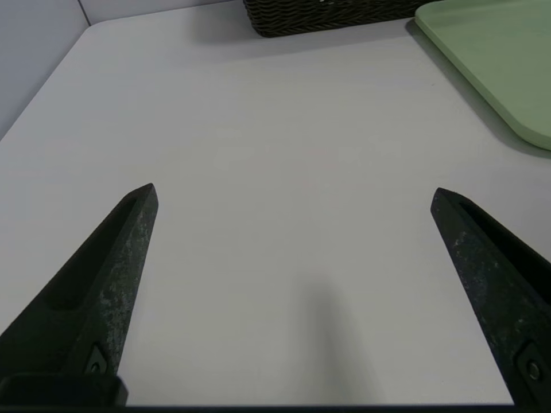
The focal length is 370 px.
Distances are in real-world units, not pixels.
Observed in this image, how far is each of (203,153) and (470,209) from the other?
0.710 ft

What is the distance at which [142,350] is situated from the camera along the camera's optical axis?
0.591ft

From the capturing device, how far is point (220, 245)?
0.727ft

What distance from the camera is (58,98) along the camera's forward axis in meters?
0.388

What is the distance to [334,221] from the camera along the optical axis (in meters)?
0.225

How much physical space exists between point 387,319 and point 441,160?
126 mm

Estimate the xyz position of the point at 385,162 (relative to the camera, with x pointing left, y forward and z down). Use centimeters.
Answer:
(-7.6, 25.7, -3.1)

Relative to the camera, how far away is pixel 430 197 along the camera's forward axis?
23.0 cm

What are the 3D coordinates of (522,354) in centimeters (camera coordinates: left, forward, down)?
(-5.4, 8.2, 3.2)

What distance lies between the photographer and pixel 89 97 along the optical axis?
38.1cm

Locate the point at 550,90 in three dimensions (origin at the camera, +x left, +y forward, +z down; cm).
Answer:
(-21.2, 28.9, -9.0)

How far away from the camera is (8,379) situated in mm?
57

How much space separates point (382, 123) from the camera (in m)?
0.288

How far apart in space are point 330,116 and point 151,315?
0.671 feet

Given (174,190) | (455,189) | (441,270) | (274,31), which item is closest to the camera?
(441,270)

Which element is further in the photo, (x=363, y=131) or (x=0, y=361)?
(x=363, y=131)

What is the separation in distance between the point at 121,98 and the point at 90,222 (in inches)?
6.85

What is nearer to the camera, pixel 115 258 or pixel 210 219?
pixel 115 258

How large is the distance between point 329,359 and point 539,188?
0.544 feet

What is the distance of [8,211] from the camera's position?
267 millimetres

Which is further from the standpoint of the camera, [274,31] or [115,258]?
[274,31]

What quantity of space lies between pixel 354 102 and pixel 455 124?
8.1 cm

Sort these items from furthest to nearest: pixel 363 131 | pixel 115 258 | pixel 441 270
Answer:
pixel 363 131 → pixel 441 270 → pixel 115 258
